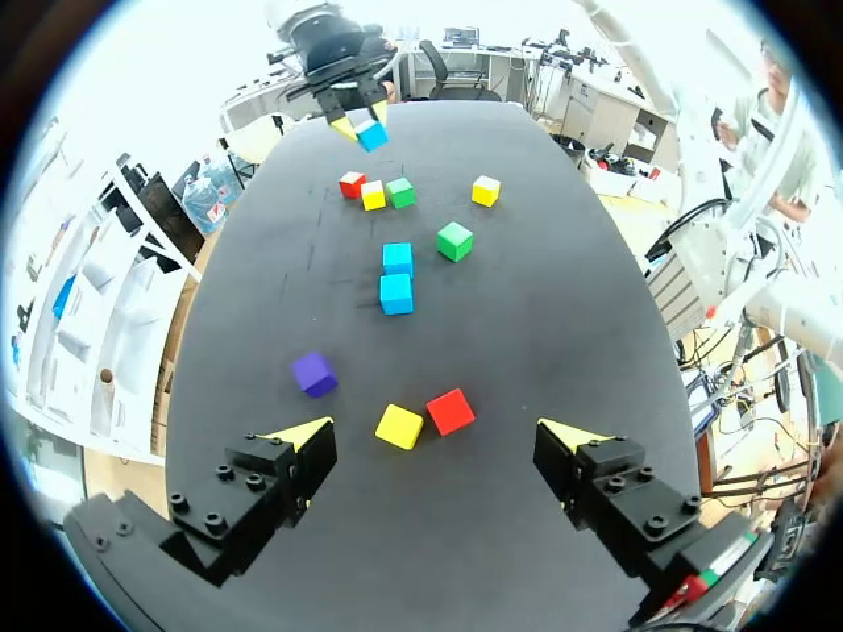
If a pointer landed on the purple cube @ <314, 375> when it was meant for the green cube @ <455, 240>, which direction would correct it, right or left?
Answer:
right
Looking from the camera, on which side of the purple cube @ <314, 375> would you fail to find the green cube @ <455, 240>, right or left?
Answer:
left
